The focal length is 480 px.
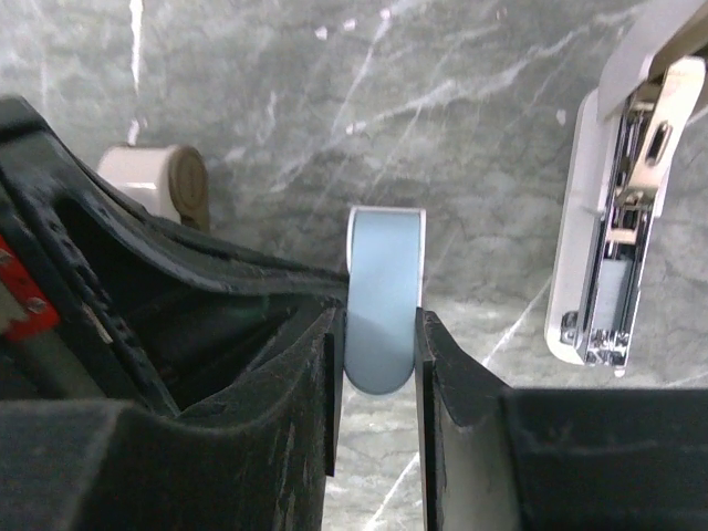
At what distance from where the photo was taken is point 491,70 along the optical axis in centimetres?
17.1

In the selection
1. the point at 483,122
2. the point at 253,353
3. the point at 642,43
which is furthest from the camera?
the point at 483,122

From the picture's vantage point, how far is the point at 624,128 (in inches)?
5.53

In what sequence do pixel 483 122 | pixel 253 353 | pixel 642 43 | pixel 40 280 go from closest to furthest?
pixel 40 280 < pixel 642 43 < pixel 253 353 < pixel 483 122

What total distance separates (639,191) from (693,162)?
47 millimetres

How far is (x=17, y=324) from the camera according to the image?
0.080 m

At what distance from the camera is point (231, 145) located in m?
0.191

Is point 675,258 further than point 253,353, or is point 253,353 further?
point 675,258

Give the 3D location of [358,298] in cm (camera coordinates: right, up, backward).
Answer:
(0.2, -1.1, -15.8)

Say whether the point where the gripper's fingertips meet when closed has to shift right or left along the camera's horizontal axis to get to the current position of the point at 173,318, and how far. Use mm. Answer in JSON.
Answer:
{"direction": "left", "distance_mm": 54}

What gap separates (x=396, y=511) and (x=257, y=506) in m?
0.184

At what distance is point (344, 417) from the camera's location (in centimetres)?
21.4

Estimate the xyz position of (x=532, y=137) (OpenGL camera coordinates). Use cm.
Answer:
(6.7, 4.8, -17.4)

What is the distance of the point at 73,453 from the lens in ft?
0.112

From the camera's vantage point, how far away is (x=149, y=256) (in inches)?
3.87

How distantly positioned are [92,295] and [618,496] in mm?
90

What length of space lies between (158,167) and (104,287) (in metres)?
0.082

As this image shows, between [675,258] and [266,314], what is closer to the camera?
[266,314]

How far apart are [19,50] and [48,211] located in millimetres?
154

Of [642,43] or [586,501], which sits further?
[642,43]

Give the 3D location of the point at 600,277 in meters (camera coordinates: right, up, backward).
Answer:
(0.084, -0.004, -0.155)

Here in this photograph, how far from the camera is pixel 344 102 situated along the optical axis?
18.1 cm

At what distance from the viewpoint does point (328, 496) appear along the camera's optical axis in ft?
0.738

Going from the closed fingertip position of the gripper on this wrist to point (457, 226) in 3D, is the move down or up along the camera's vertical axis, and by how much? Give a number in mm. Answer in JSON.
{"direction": "up", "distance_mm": 33}

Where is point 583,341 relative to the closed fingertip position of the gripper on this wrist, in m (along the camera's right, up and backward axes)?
(0.071, -0.009, -0.012)

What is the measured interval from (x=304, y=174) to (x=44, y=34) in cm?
11.0

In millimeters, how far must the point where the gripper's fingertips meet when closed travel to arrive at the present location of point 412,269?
21
